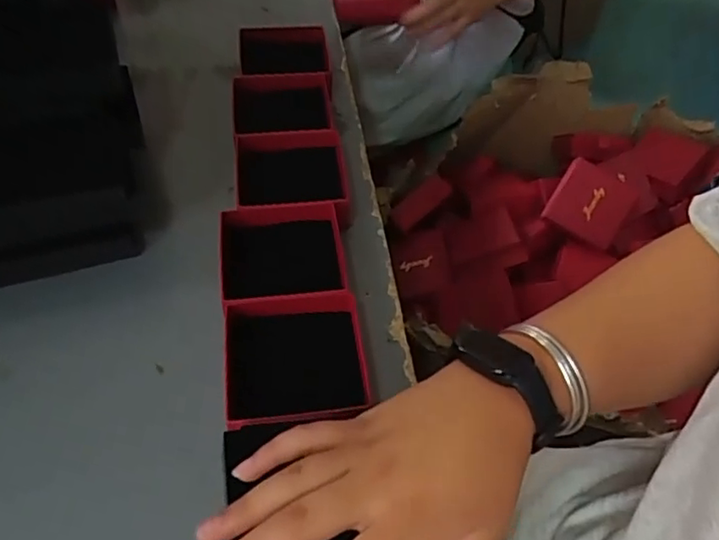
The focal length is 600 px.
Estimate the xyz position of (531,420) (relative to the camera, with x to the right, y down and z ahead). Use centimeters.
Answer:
(8.1, 7.1, 28.4)

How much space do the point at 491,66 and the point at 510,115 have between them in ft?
0.412

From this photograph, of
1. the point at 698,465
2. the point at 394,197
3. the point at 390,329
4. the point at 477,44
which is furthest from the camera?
the point at 477,44

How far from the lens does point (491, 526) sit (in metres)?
0.265

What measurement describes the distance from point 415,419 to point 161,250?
279 millimetres

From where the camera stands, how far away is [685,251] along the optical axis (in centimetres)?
35.5

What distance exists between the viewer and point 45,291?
1.443 feet

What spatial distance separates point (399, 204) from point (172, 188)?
350 millimetres

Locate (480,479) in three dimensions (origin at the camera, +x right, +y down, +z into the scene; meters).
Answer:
(0.053, 0.092, 0.265)

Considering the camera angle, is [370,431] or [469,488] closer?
[469,488]

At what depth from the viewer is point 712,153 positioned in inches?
34.30

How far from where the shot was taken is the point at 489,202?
0.809m

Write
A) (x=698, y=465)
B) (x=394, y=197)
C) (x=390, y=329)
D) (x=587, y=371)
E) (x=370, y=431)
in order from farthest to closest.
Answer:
(x=394, y=197)
(x=390, y=329)
(x=587, y=371)
(x=370, y=431)
(x=698, y=465)

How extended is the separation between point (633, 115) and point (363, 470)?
2.965ft

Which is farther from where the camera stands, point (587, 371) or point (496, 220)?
point (496, 220)

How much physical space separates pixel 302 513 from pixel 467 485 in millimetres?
72

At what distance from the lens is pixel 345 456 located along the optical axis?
27.8cm

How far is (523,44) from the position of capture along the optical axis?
1.006 metres

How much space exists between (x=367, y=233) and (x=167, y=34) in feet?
1.326

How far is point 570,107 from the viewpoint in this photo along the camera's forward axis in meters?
0.970

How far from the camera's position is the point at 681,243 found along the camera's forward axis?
0.362 metres

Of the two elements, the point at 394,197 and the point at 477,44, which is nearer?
the point at 394,197

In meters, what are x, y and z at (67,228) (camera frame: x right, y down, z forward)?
(-0.206, -0.029, 0.425)
